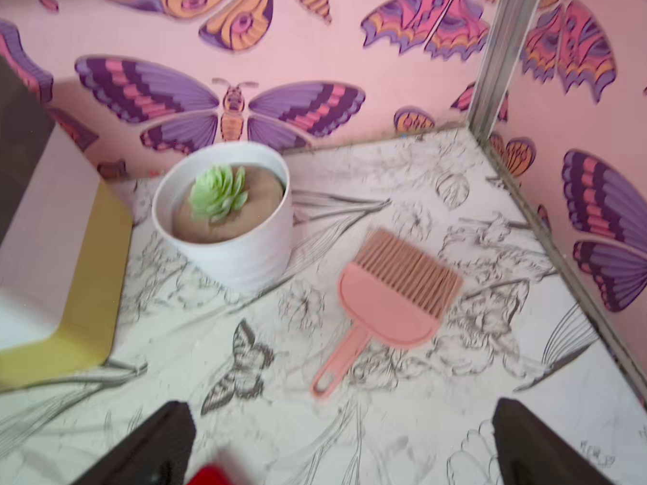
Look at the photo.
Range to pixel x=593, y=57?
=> Roughly 33.5cm from the viewpoint.
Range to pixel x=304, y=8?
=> Roughly 40.7cm from the viewpoint.
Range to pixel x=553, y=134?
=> Roughly 40.3cm from the viewpoint.
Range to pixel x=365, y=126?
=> Roughly 53.1cm from the viewpoint.
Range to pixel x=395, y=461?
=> Roughly 27.8cm from the viewpoint.
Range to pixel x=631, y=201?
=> Roughly 31.7cm from the viewpoint.
